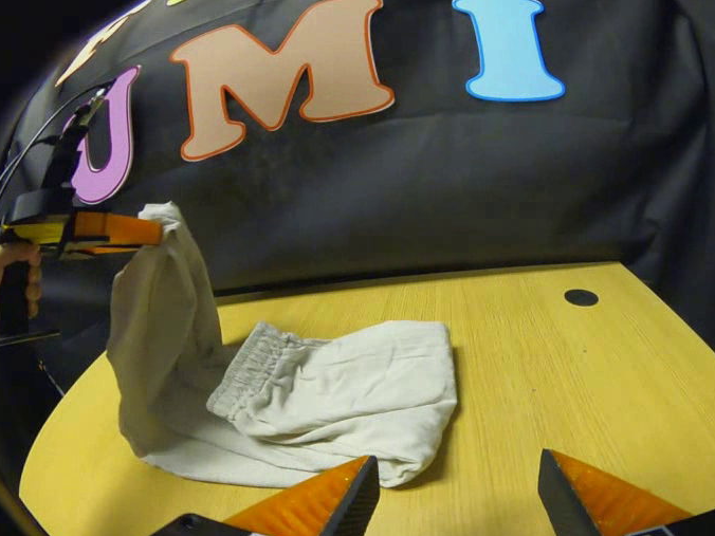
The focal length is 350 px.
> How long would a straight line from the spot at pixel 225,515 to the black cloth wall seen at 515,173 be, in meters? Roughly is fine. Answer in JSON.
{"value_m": 0.67}
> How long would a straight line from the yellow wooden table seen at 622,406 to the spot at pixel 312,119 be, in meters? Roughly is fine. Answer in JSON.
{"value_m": 0.65}
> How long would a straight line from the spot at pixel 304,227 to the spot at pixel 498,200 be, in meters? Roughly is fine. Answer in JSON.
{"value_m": 0.36}
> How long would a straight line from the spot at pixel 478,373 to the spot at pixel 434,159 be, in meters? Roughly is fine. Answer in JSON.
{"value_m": 0.40}
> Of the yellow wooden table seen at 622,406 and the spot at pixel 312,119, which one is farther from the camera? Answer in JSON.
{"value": "spot at pixel 312,119"}
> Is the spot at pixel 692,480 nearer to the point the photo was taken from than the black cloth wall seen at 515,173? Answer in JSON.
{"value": true}
